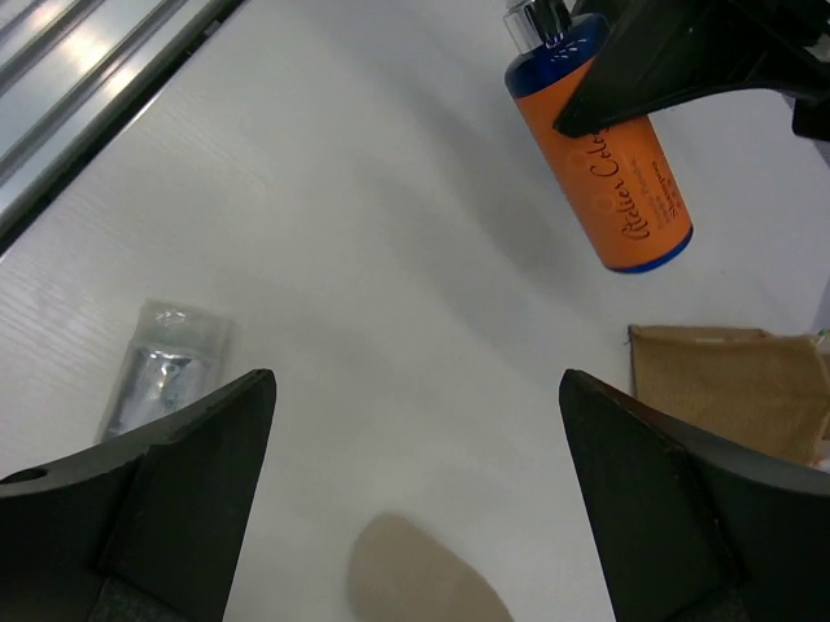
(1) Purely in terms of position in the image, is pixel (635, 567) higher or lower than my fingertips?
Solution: lower
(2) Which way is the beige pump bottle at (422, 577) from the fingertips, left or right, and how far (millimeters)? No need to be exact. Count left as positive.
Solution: -3
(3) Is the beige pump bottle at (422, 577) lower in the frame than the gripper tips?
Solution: yes
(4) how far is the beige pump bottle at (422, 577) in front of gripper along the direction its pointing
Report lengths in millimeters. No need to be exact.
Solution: 16
